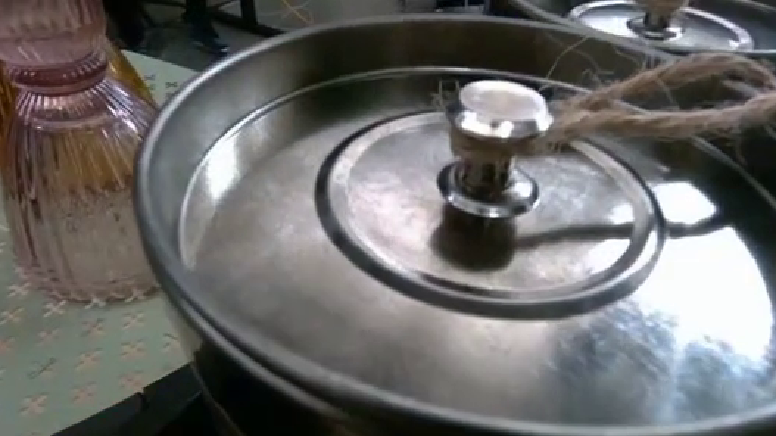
1. Looking at the image, how far left or right of the fingertips is the small knob at (491, 196)?
right: 0.6 centimeters
2. how far up or down should you move the gripper, in its own frame, to line up on the small knob at (491, 196)?
up: 3.6 centimeters
3. From where this photo was taken, how far away is the small knob at (491, 196)?
about 9.1 centimeters
